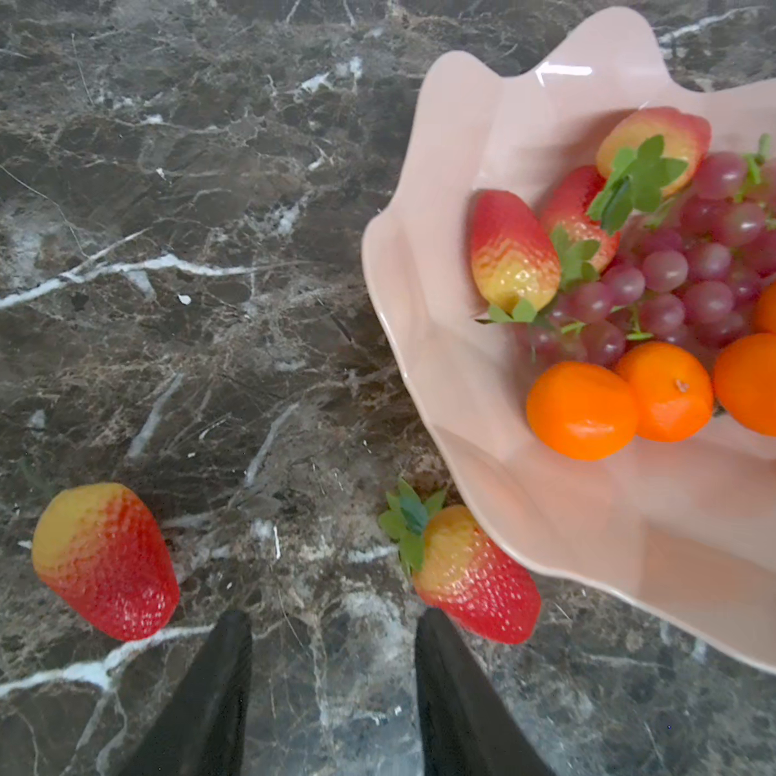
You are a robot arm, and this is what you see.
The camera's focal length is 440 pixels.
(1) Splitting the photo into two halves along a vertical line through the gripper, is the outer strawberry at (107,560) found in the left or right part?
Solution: left
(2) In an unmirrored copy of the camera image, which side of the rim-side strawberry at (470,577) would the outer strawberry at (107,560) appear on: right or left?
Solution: left
